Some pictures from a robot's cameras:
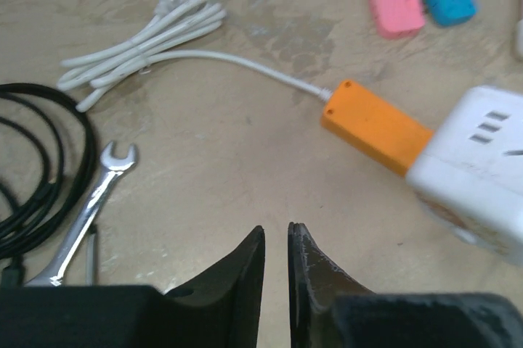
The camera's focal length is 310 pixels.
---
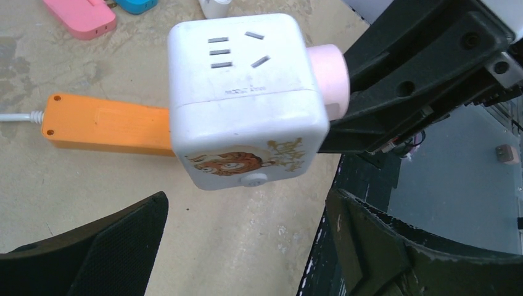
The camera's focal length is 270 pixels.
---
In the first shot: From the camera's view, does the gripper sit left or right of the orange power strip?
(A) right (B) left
B

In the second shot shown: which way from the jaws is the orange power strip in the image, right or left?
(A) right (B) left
B

